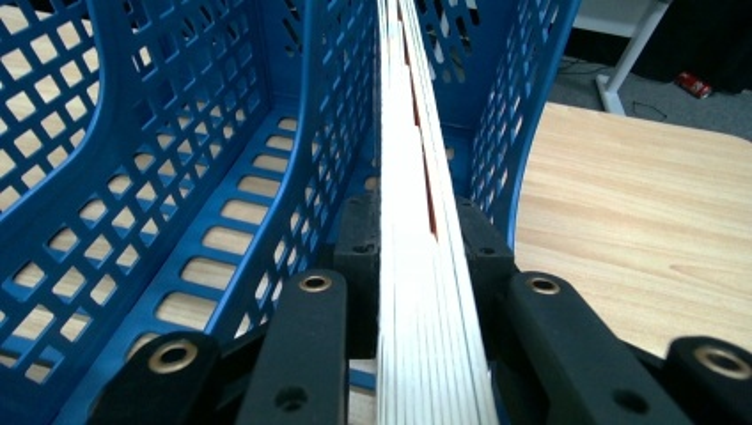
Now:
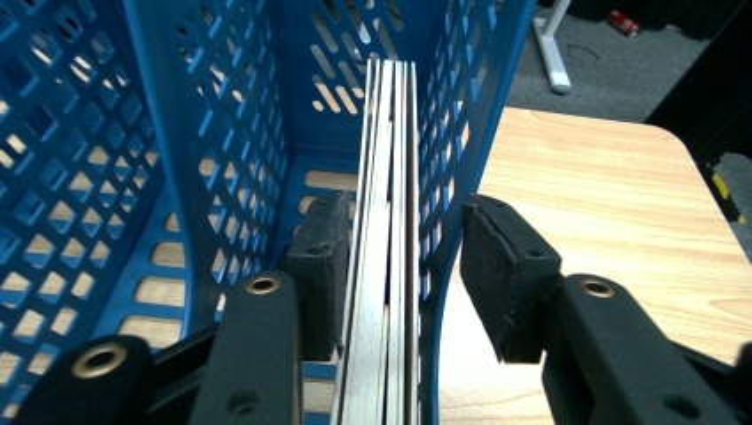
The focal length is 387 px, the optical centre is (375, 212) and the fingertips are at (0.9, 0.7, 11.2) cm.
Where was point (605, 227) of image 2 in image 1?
[676, 214]
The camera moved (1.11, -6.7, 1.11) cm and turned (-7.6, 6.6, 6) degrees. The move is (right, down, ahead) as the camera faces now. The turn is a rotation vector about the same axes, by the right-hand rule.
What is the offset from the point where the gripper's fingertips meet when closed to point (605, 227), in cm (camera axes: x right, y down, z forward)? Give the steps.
Match in image 1: (676, 214)
Lens distortion: small
With the camera's turn undone = (676, 214) rotated by (7.6, -6.6, -6) degrees = (609, 137)
Disparity in y = 137 − 227 = -90 px
Pixels from centre = 137 − 212 = -75 px
Depth = (focal length × move down − pixels from centre × move ahead) ÷ disparity = (387 × (-6.7) − (-75) × 1.11) ÷ (-90) = (-2592.9 − (-83.25)) ÷ (-90) = -2509.65 ÷ (-90) = 27.9 cm
Right of the camera ≈ 16.8 cm
Down from the camera ≈ 1.1 cm
From the fingertips = (right, down, depth) − fingertips = (16.8, 1.1, 27.9) − (0.9, 0.7, 11.2) = (15.9, 0.4, 16.7) cm
Is that point where the fingertips would close? no
